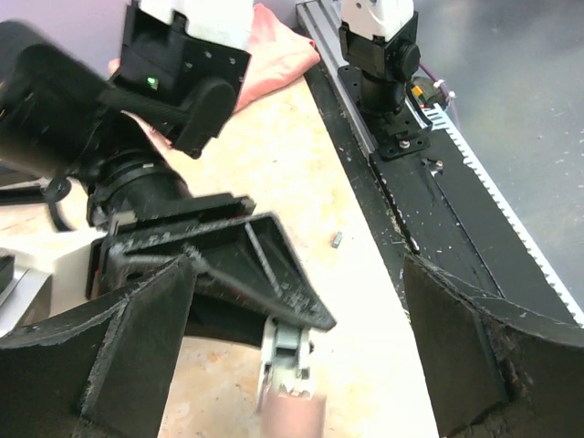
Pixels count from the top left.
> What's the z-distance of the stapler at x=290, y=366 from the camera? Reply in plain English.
The stapler at x=290, y=366 is at a depth of 18.7 cm.
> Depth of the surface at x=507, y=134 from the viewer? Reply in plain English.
Measured from the camera, the surface at x=507, y=134 is 48.0 cm away.
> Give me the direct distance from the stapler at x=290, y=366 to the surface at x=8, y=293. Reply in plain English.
Straight-line distance, the stapler at x=290, y=366 to the surface at x=8, y=293: 13.2 cm.
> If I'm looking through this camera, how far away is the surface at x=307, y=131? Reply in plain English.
The camera depth at the surface at x=307, y=131 is 52.1 cm.
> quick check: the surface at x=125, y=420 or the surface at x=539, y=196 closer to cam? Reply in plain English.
Looking at the surface at x=125, y=420 and the surface at x=539, y=196, what sits nearer the lens is the surface at x=125, y=420.
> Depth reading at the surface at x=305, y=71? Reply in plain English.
The estimated depth of the surface at x=305, y=71 from the camera is 57.8 cm.
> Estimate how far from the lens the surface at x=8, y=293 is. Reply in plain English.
The depth of the surface at x=8, y=293 is 14.8 cm.
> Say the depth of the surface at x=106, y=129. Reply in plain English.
Relative to the camera, the surface at x=106, y=129 sits at a depth of 20.8 cm.
